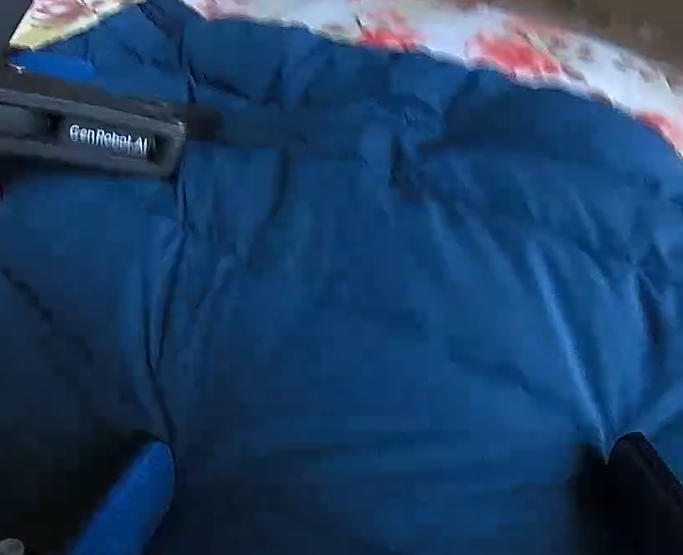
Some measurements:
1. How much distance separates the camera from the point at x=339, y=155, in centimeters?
17.0
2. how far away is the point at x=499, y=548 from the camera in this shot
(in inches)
3.5
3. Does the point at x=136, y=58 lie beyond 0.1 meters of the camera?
yes
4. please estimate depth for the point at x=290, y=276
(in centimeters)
13.8
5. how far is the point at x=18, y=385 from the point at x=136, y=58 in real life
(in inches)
8.3
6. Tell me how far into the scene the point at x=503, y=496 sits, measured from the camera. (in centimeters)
9.7
